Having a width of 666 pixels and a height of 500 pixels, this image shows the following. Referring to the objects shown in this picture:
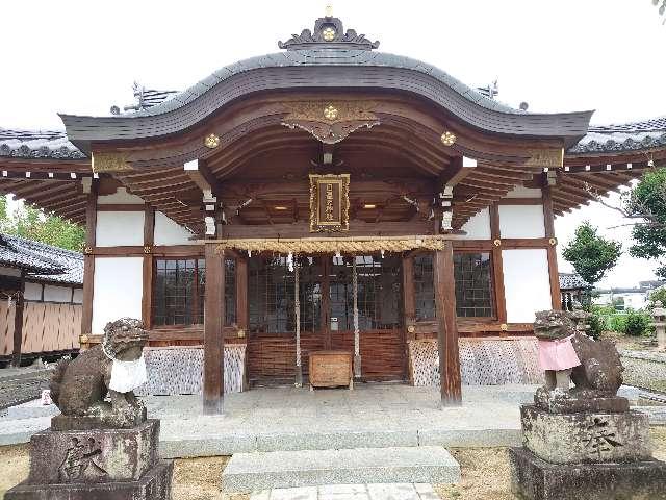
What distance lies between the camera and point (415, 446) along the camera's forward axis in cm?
572

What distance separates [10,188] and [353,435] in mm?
8517

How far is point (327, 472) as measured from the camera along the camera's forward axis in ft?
16.1

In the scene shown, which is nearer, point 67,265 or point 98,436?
point 98,436

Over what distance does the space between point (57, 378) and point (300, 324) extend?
599cm

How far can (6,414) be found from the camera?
747 centimetres

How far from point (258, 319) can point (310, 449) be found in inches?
179

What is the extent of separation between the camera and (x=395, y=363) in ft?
32.2

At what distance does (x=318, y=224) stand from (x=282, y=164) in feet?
4.08

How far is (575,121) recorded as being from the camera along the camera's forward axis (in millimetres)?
6273

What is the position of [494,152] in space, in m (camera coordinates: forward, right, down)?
(6.46, 2.34, -1.41)

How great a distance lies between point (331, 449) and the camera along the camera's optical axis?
5660mm

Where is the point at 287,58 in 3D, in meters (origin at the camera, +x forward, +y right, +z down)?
(6.30, -0.64, -2.69)

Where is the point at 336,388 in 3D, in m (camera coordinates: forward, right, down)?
(9.02, 0.07, 2.79)

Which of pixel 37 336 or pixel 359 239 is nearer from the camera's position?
pixel 359 239

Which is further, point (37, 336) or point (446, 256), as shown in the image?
point (37, 336)

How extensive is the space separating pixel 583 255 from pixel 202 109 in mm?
30735

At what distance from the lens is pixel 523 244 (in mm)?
9594

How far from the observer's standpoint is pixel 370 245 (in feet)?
23.2

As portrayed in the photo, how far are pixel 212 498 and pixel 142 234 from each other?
6.33 m

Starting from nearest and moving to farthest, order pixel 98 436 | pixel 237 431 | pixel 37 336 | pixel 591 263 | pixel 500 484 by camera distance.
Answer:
pixel 98 436, pixel 500 484, pixel 237 431, pixel 37 336, pixel 591 263

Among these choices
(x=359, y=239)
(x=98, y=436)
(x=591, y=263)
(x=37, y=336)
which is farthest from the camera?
(x=591, y=263)

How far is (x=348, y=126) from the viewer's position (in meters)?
6.09
